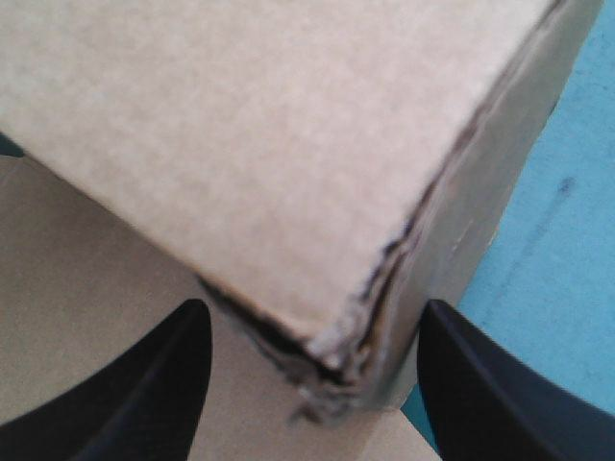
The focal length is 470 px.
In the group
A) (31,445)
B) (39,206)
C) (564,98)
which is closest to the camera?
(31,445)

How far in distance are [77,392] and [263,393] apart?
6.53 inches

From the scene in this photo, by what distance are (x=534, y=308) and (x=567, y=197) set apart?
0.058m

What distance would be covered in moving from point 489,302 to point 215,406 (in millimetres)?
142

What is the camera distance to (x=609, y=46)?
256 mm

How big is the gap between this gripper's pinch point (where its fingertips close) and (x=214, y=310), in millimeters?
140

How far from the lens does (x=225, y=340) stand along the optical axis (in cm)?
24.4

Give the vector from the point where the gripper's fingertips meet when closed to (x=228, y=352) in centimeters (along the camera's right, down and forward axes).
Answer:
(-4.1, 4.1, 11.9)

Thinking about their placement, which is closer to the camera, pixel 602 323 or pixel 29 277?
pixel 602 323

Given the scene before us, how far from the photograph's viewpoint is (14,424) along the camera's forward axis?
0.068 metres

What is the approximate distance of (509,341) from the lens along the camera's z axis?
8.65 inches

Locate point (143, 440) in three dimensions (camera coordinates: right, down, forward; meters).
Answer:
(-0.026, 0.038, 0.078)

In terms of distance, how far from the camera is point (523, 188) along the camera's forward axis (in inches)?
9.49

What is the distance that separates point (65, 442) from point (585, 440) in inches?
2.69

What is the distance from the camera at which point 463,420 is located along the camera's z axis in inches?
3.60

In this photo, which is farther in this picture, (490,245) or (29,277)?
(29,277)

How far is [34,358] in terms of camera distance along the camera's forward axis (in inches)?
10.25

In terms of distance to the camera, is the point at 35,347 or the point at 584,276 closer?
the point at 584,276

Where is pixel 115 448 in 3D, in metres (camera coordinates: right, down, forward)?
(-0.026, 0.033, 0.066)

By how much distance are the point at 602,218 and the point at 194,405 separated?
0.210 m

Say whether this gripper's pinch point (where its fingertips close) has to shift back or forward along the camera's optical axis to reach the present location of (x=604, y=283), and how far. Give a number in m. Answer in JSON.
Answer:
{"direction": "forward", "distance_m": 0.097}

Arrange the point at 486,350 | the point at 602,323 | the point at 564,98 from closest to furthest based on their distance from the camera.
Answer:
the point at 486,350 → the point at 602,323 → the point at 564,98

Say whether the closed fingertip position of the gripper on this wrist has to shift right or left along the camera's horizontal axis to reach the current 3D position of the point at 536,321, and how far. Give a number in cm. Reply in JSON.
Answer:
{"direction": "right", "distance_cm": 10.4}

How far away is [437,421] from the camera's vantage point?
106 mm

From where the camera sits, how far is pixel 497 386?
0.080m

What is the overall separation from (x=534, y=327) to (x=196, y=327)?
6.84 inches

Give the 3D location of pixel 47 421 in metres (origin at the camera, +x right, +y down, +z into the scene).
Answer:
(-0.037, 0.030, 0.068)
